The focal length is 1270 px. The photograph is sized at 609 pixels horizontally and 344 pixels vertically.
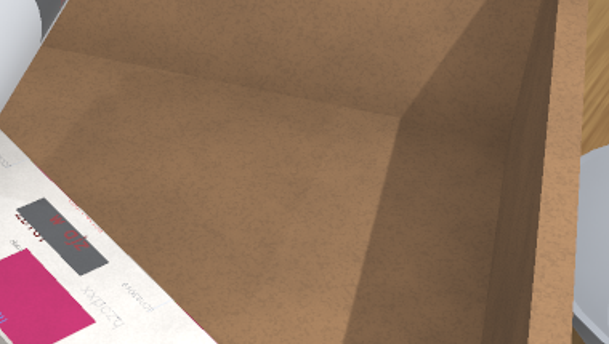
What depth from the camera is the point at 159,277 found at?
443 millimetres

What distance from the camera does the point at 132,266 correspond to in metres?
0.391

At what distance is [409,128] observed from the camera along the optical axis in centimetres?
52.5

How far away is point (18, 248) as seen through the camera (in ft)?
1.286

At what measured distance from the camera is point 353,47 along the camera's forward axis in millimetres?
514

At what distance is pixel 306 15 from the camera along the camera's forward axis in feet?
1.671

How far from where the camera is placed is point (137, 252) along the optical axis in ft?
1.483

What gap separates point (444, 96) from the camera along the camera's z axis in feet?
1.704

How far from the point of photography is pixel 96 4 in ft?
1.731

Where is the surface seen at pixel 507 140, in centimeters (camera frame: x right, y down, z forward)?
(8.4, -1.3, 52.6)
